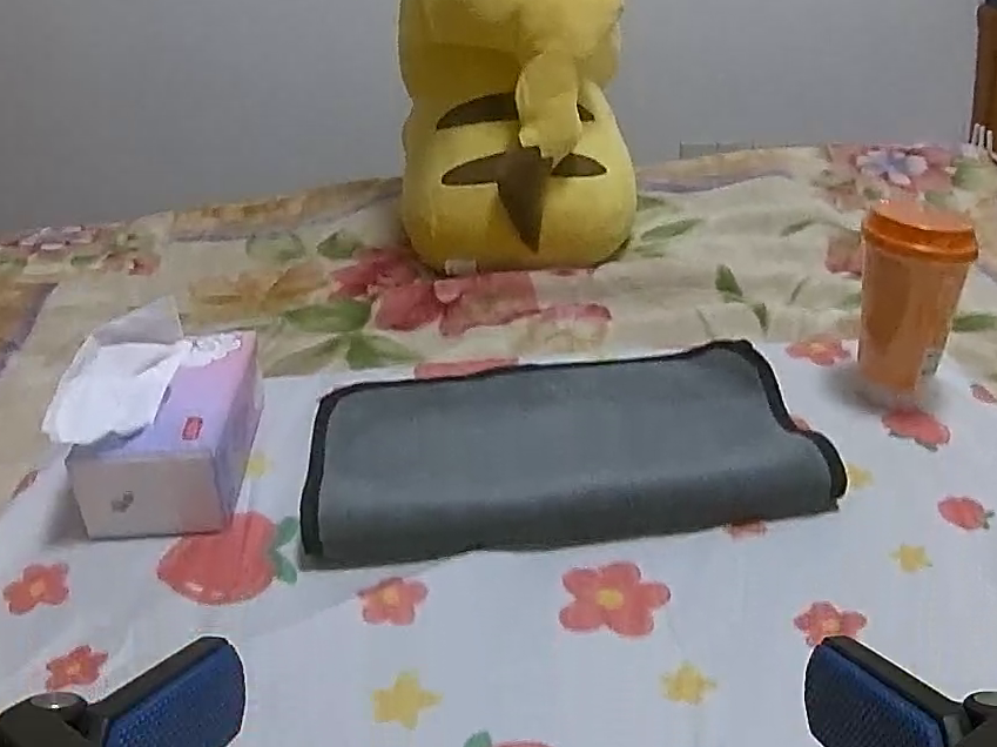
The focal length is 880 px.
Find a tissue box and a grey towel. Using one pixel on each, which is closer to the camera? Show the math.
Tissue box: pixel (167, 480), depth ≈ 45.4 cm
Grey towel: pixel (565, 453), depth ≈ 51.6 cm
Depths: 45.4 < 51.6
Closer: tissue box
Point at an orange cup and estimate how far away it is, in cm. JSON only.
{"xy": [917, 253], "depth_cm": 51.3}
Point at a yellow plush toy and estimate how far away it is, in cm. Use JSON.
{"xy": [519, 173], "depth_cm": 76.4}
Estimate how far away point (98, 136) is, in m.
1.627
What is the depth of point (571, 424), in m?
0.550
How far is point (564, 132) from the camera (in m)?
0.759
